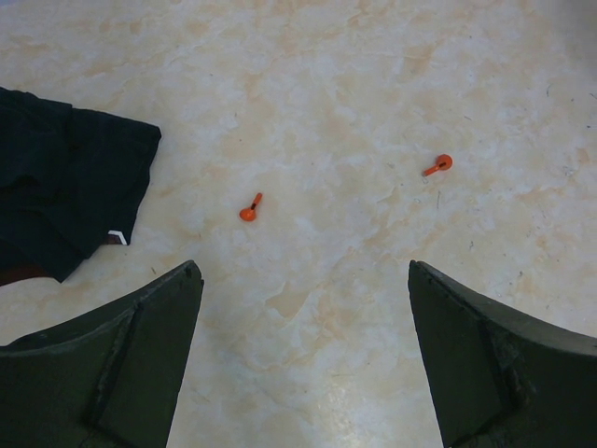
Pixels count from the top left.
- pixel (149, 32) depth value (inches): 17.1
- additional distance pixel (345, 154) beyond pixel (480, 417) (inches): 11.9
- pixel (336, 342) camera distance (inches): 13.3
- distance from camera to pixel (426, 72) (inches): 16.4
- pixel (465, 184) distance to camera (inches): 14.9
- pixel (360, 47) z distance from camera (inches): 16.8
